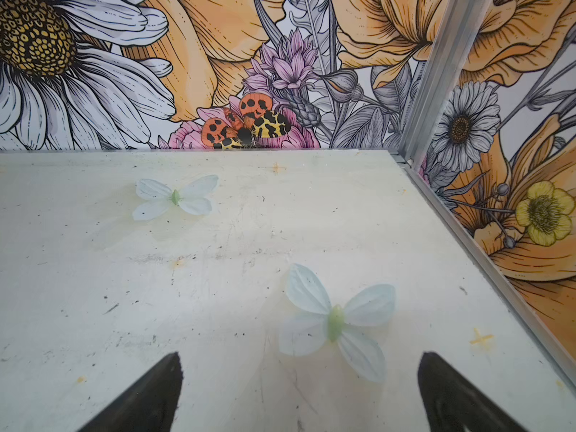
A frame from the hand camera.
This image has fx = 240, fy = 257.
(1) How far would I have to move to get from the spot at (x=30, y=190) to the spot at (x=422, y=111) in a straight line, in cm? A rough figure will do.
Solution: 58
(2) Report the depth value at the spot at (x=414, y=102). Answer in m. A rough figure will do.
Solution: 0.42
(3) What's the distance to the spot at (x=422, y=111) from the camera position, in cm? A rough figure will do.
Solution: 42
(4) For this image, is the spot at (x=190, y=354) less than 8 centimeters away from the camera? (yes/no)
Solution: no
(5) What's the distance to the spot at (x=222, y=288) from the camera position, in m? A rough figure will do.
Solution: 0.22
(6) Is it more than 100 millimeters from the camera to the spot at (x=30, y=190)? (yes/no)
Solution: yes
